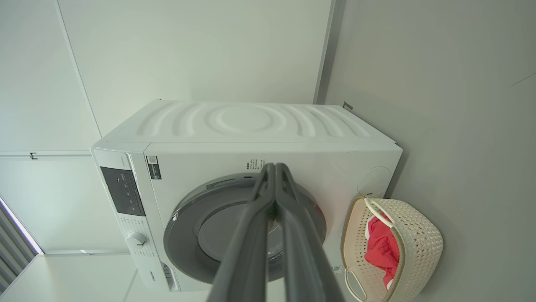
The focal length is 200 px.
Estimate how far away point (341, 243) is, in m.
0.660
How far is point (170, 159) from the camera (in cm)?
48.4
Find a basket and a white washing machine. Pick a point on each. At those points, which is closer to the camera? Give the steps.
Basket: at (417, 235), depth ≈ 41.4 cm
White washing machine: at (181, 157), depth ≈ 48.7 cm
Comparison: 41.4 < 48.7
Closer: basket
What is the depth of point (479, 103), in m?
0.391
